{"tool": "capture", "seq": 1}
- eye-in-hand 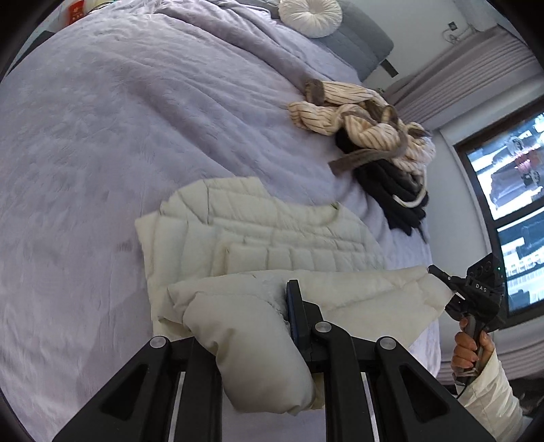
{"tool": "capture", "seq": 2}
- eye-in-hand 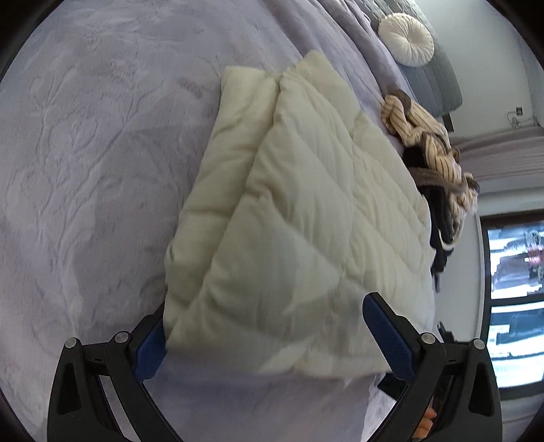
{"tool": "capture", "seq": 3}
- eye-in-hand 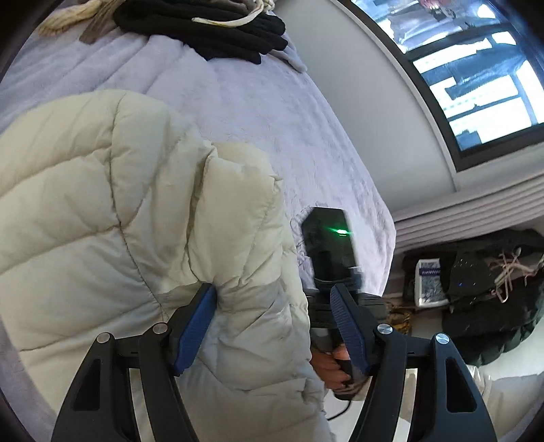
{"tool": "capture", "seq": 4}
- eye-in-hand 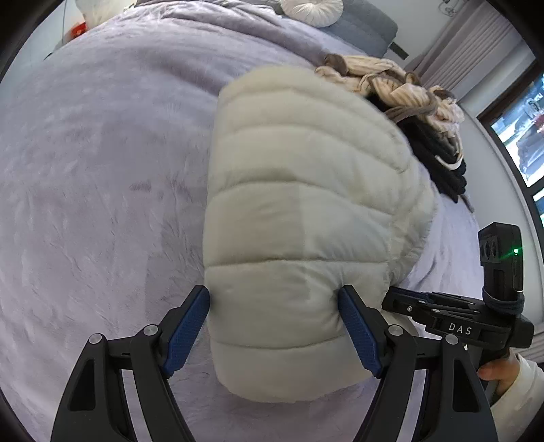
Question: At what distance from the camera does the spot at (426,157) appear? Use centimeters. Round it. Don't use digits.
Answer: Forty-three centimetres

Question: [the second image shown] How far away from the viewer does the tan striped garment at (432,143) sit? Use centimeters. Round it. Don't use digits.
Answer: Forty centimetres

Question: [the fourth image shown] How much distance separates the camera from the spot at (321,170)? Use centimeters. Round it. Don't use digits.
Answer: Twelve centimetres

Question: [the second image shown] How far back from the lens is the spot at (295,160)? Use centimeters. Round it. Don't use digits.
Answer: Nine centimetres

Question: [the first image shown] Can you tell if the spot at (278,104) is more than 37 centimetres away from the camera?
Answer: Yep

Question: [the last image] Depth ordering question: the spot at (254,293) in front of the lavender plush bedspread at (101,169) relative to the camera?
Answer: Yep

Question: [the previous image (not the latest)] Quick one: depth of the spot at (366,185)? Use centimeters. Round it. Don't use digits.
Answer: Fifty-three centimetres

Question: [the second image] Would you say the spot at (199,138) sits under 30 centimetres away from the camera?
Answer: Yep

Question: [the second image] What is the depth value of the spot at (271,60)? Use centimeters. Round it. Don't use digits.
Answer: Seventeen centimetres

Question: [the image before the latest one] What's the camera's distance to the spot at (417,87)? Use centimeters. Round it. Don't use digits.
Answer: Seventy-one centimetres

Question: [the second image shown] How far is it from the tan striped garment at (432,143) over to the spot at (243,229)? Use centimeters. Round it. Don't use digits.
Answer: Fifty-nine centimetres

